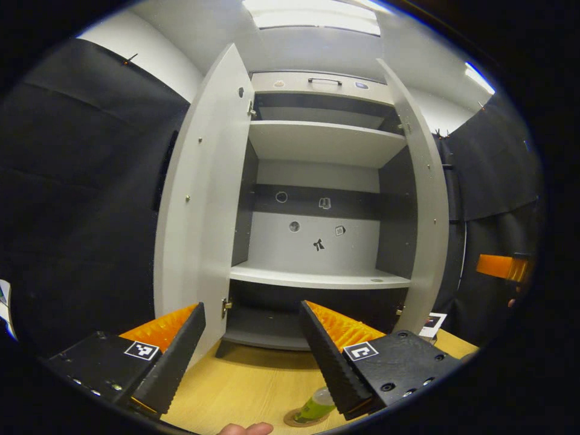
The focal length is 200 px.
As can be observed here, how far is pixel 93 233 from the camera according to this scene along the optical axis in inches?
19.48

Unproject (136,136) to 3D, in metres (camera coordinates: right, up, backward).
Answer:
(-0.744, 0.476, -0.669)

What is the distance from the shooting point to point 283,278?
1.412ft

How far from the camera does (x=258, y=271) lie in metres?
0.491

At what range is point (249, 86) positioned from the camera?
427mm

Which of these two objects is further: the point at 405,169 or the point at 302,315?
the point at 405,169

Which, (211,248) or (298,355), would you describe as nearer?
(211,248)

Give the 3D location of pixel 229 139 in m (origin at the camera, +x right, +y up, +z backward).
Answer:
(-0.111, 0.171, -0.337)

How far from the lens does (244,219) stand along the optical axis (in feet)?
1.901

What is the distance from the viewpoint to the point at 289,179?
0.721 metres

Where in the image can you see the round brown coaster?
[290, 420]

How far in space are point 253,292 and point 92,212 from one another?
77.3cm

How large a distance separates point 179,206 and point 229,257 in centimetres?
24.5

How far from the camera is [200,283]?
0.848 feet

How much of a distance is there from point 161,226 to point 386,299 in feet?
2.050

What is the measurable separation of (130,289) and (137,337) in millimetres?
994

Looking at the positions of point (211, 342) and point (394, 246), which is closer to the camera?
point (211, 342)

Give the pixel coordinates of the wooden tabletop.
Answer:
(255,386)

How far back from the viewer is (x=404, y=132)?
46.3 centimetres

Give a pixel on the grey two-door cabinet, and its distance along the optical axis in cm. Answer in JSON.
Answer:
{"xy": [321, 181], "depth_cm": 71.9}
